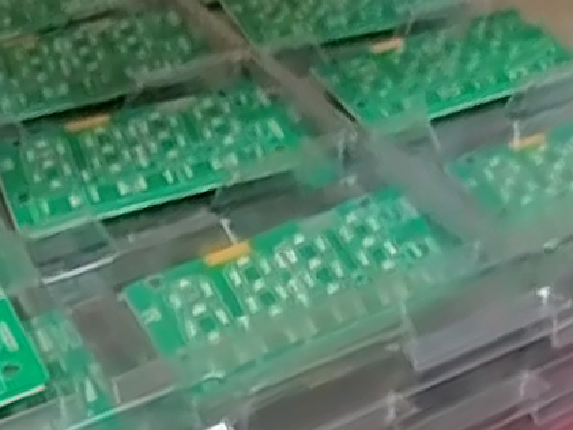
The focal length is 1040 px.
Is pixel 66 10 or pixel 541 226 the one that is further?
pixel 66 10

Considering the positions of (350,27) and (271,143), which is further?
(350,27)

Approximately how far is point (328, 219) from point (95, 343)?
80 mm

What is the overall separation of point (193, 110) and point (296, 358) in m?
0.110

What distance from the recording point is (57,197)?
1.057 ft

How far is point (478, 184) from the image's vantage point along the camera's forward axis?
347 mm

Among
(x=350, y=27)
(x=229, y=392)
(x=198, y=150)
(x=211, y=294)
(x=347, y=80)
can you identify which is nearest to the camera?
(x=229, y=392)

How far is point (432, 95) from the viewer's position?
0.376 m

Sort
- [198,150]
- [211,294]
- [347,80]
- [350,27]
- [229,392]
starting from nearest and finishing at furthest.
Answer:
[229,392] → [211,294] → [198,150] → [347,80] → [350,27]

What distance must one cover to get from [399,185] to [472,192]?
0.087 feet

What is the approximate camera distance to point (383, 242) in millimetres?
317

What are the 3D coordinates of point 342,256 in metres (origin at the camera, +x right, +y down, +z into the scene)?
(0.017, 0.012, 0.312)

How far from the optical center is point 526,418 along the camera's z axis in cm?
31.2

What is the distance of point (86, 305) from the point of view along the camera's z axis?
1.030ft

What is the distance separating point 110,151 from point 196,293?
6.6 centimetres

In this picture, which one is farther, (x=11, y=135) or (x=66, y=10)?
(x=66, y=10)

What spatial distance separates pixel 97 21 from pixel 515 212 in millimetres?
185

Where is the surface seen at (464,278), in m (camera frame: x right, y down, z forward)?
(0.053, 0.019, 0.307)

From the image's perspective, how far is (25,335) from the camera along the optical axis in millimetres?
263

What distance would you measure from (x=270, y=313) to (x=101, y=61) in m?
0.145

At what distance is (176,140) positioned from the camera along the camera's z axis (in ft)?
1.130

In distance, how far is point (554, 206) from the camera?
1.114 ft

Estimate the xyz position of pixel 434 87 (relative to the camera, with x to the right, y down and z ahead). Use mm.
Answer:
(54, -46, 379)
